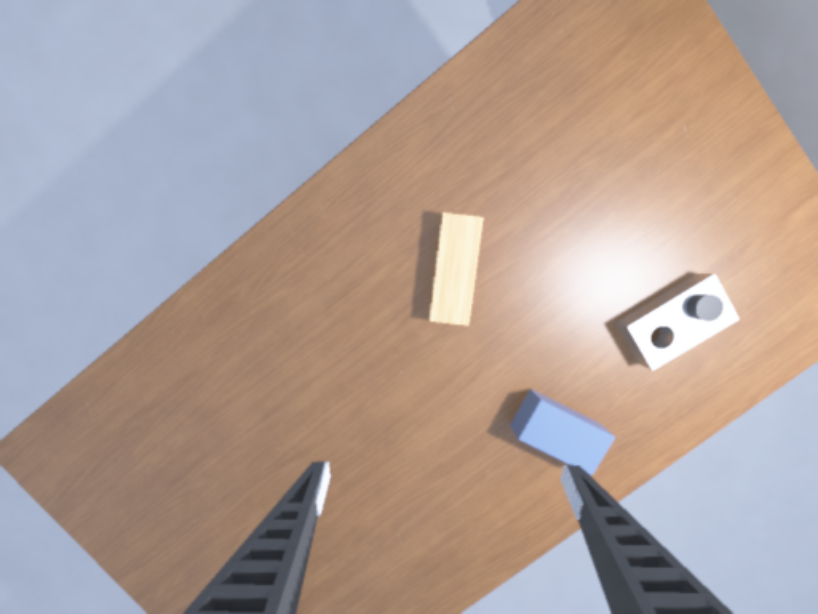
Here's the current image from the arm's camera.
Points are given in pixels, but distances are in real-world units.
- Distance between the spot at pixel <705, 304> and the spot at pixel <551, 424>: 20 centimetres
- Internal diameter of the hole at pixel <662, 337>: 3 centimetres
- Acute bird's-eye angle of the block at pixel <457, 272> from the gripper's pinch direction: 84 degrees
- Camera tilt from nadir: 7 degrees
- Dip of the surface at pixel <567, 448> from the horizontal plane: 0 degrees
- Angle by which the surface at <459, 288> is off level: 0 degrees
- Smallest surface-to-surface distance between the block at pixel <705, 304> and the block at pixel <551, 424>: 8 centimetres
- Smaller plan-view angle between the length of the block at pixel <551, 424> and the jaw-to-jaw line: 27 degrees
